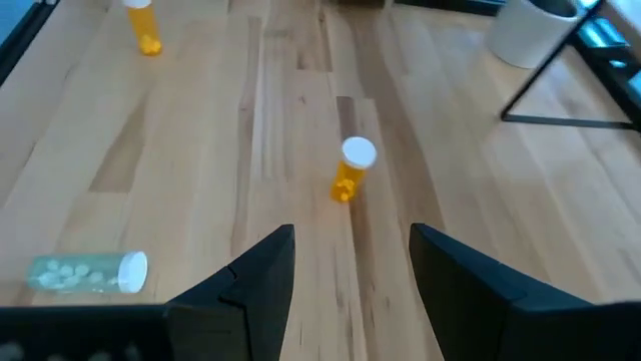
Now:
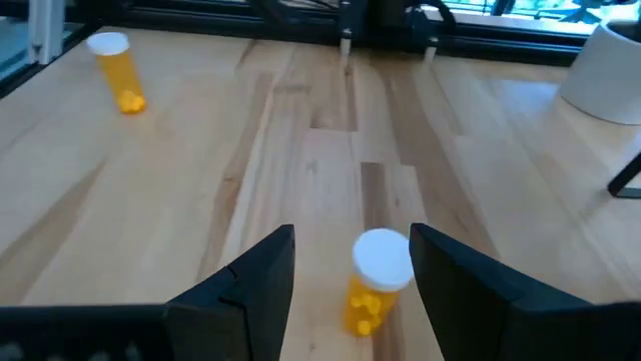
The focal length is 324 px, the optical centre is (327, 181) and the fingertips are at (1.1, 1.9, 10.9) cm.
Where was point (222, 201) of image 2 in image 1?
[242, 124]
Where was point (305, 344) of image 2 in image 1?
[310, 206]
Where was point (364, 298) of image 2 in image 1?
[343, 181]
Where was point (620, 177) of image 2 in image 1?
[507, 107]
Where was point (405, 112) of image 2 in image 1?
[367, 56]
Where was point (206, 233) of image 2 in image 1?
[237, 147]
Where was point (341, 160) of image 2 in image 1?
[322, 96]
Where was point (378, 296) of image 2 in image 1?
[351, 179]
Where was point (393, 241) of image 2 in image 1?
[363, 145]
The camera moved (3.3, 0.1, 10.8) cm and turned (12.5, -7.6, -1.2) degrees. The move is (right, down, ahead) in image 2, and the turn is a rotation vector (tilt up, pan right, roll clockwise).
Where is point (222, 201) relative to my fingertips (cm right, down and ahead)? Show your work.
Match in image 1: (242, 124)
Lens distortion: small
Corrected for the turn = (242, 124) rotated by (-12.5, 7.6, 1.2) degrees = (288, 195)
Disparity in x = 288 − 222 = 66 px
Pixels from centre = 288 − 327 = -39 px
Depth = (focal length × move right − pixels from centre × move ahead) / disparity = (324 × 3.3 − (-39) × 10.8) / 66 = (1069.2 − (-421.2)) / 66 = 1490.4 / 66 = 22.6 cm
Right of the camera = (x − centre x) × depth / focal length = (222 − 327) × 22.6 / 324 = -7.3 cm
Down from the camera = (y − centre y) × depth / focal length = (201 − 181) × 22.6 / 324 = 1.4 cm
Offset = (right, down, depth) − fingertips = (-7.3, 1.4, 22.6) − (1.1, 1.9, 10.9) = (-8.4, -0.5, 11.7) cm
Would the fingertips close on that exact spot? no
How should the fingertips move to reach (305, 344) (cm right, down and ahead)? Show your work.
Match in image 1: (310, 206)
Lens distortion: small
Corrected for the turn = (310, 206) rotated by (-12.5, 7.6, 1.2) degrees = (352, 280)
Disparity in y = 280 − 344 = -64 px
Pixels from centre = 280 − 181 = 99 px
Depth = (focal length × move down − pixels from centre × move ahead) / disparity = (324 × 0.1 − 99 × 10.8) / (-64) = (32.4 − 1069.2) / (-64) = -1036.8 / (-64) = 16.2 cm
Right of the camera = (x − centre x) × depth / focal length = (305 − 327) × 16.2 / 324 = -1.1 cm
Down from the camera = (y − centre y) × depth / focal length = (344 − 181) × 16.2 / 324 = 8.2 cm
Offset = (right, down, depth) − fingertips = (-1.1, 8.2, 16.2) − (1.1, 1.9, 10.9) = (-2.2, 6.3, 5.3) cm
Would the fingertips close on that exact spot? no
